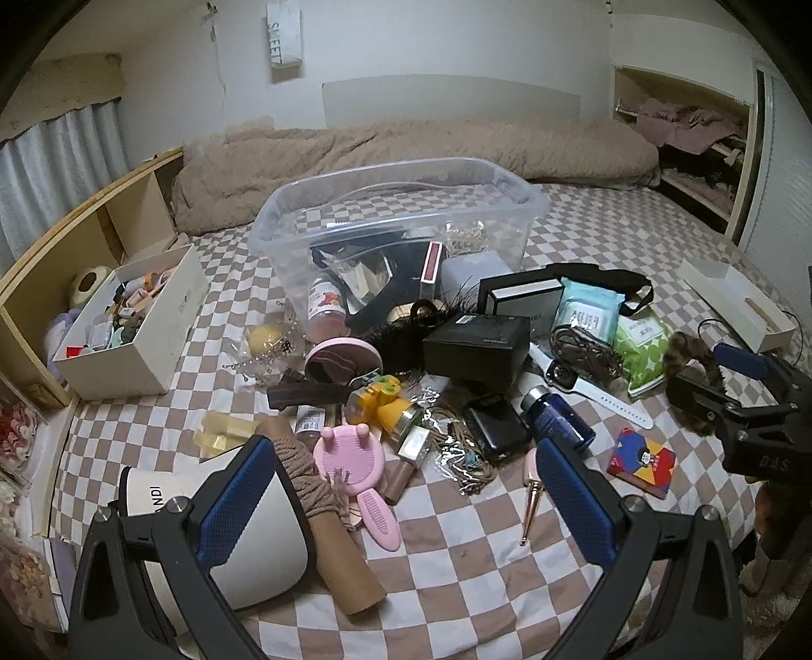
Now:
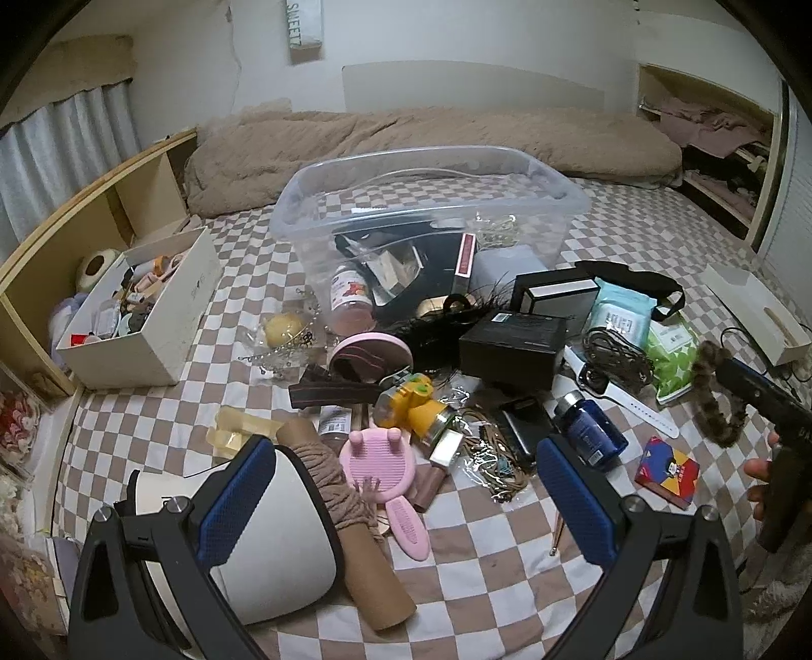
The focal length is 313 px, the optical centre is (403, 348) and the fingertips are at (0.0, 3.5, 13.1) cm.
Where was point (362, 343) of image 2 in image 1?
[333, 347]
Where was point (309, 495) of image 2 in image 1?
[283, 485]
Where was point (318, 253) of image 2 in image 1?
[298, 267]
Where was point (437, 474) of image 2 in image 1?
[406, 468]
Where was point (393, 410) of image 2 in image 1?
[363, 409]
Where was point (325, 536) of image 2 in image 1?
[297, 525]
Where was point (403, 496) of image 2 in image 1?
[373, 489]
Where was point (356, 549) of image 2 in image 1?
[327, 538]
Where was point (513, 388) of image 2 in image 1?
[481, 386]
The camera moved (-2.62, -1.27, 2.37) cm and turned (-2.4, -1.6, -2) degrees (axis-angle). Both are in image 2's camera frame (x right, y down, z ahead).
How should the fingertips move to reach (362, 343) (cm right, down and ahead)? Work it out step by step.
Same point in image 1: (333, 347)
Lens distortion: small
Corrected for the turn = (333, 347) rotated by (2.4, 1.6, 2) degrees = (342, 332)
Shift in x = 342 - 362 = -20 px
Pixels from centre = 342 - 403 = -61 px
Depth = (focal length * move right - pixels from centre * move ahead) / shift = (313 * (-2.62) - (-61) * 2.37) / (-20) = (-820.06 - (-144.57)) / (-20) = -675.49 / (-20) = 33.8 cm
Right of the camera = (x - centre x) * depth / focal length = (362 - 403) * 33.8 / 313 = -4.4 cm
Down from the camera = (y - centre y) * depth / focal length = (343 - 348) * 33.8 / 313 = -0.5 cm
Offset = (right, down, depth) - fingertips = (-4.4, -0.5, 33.8) - (0.0, 3.5, 13.1) = (-4.4, -4.0, 20.7) cm
Between the fingers? no
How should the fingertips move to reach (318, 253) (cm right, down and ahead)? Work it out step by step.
Same point in image 1: (298, 267)
Lens distortion: too large to triangulate
Estimated depth: about 33.6 cm
Right of the camera: about -9.6 cm
Down from the camera: about -10.8 cm
Offset = (right, down, depth) - fingertips = (-9.6, -10.8, 33.6) - (0.0, 3.5, 13.1) = (-9.6, -14.3, 20.5) cm
Between the fingers? no
